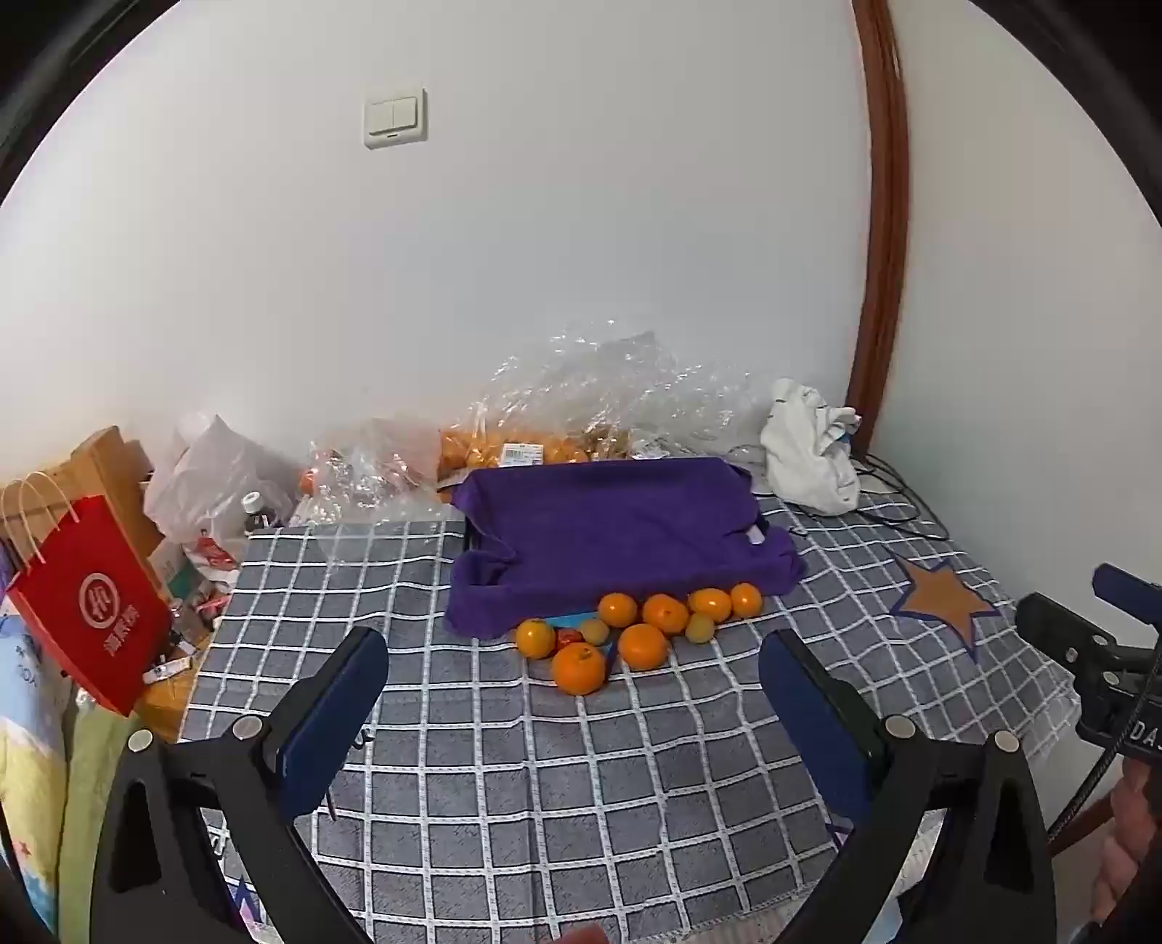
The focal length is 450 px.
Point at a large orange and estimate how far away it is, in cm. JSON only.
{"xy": [579, 666], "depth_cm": 32.7}
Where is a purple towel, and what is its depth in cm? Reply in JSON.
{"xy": [563, 536], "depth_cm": 49.4}
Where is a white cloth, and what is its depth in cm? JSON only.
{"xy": [808, 463], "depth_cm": 52.0}
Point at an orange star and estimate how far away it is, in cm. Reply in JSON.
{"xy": [937, 595], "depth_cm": 39.4}
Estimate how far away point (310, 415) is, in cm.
62.3
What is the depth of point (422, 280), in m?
0.549
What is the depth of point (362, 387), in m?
0.617
